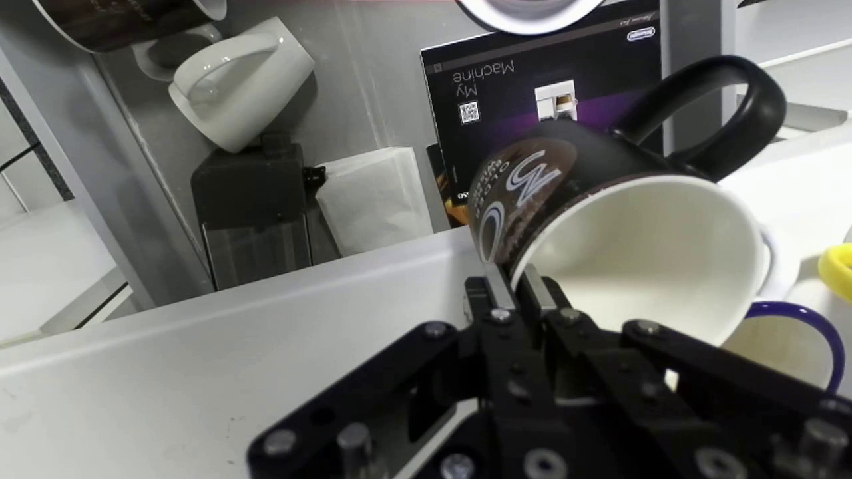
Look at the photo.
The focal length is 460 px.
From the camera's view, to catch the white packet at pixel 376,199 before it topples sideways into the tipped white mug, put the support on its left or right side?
left

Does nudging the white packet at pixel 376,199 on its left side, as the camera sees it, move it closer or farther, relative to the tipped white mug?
farther

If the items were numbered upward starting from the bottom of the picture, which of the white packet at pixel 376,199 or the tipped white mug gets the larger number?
the tipped white mug

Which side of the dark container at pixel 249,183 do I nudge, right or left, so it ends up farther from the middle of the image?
right

